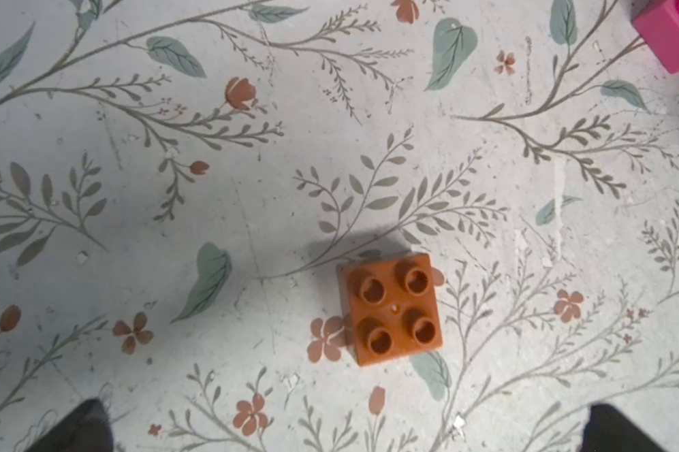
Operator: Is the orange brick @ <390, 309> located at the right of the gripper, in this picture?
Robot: Yep.
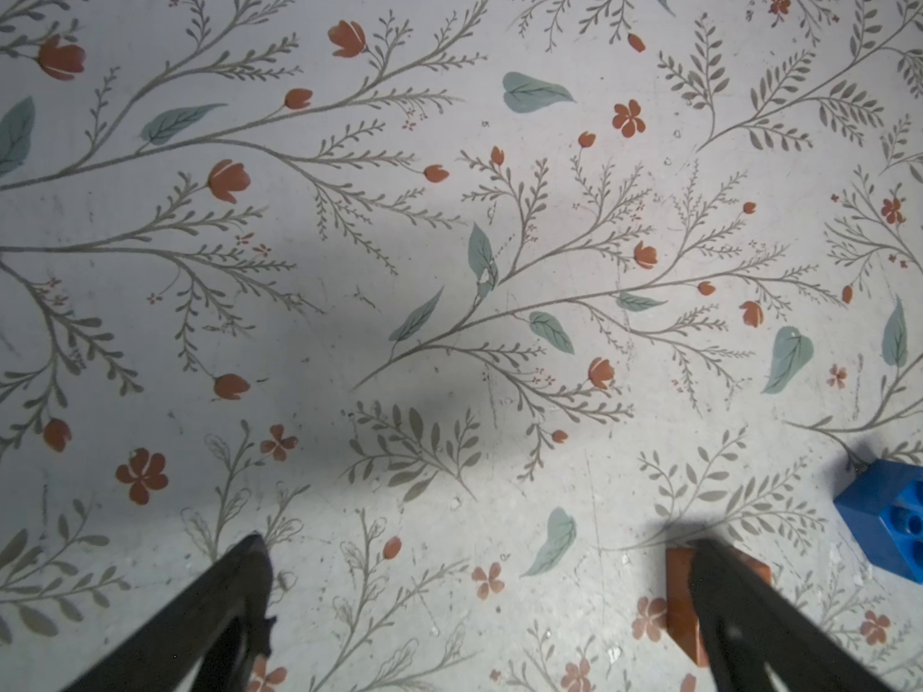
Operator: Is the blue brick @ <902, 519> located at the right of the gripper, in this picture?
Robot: Yep.
